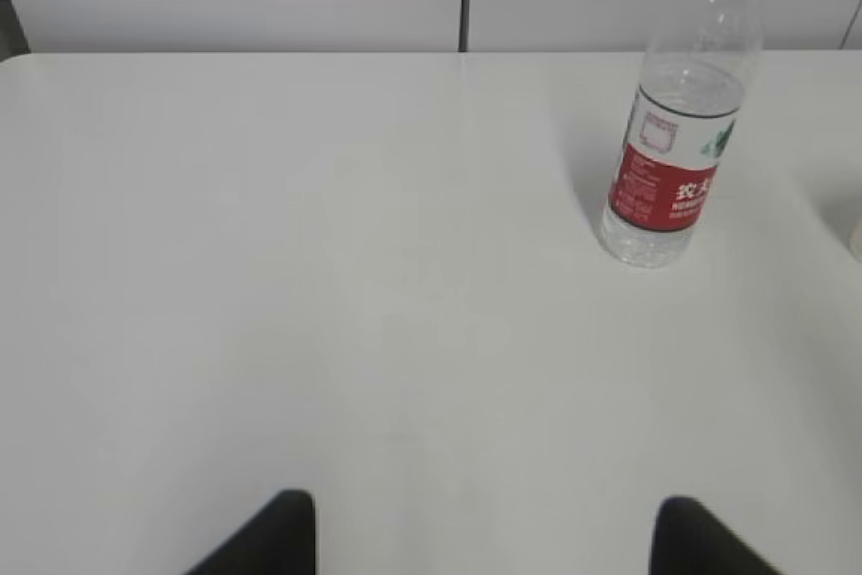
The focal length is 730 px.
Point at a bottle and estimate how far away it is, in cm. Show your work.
Location: (702, 58)
Opposite edges: (633, 109), (727, 144)
Apparent size = √((727 - 633)² + (144 - 109)²) = 100 px
Physical size ≈ 5.8 cm
Depth = focal length × physical size / apparent size = 730 × 5.8 / 100 = 42.3 cm
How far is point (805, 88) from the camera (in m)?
0.663
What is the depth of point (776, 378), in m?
0.440
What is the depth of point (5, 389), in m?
0.402
